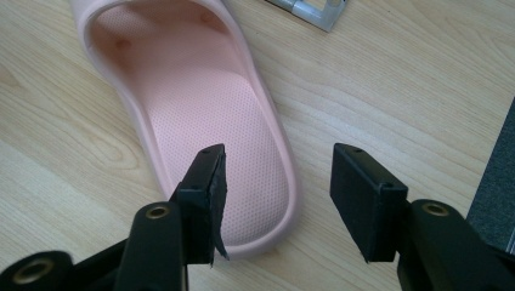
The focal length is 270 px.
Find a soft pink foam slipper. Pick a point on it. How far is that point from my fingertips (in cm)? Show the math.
Where the fingertips would meet: pixel (277, 160), depth ~ 11.2 cm
Soft pink foam slipper: pixel (165, 45), depth ~ 19.4 cm
Ahead = object depth - fingertip depth = 19.4 - 11.2 = 8.2 cm
Right of the fingertips ~ -7.6 cm
Down from the fingertips ~ -8.1 cm
Distance = sqrt(ahead**2 + right**2 + down**2) = sqrt(8.2**2 + (-7.6)**2 + (-8.1)**2) = 13.8 cm
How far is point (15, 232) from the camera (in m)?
0.179
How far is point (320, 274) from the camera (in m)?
0.174
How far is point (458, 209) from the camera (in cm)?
18.4
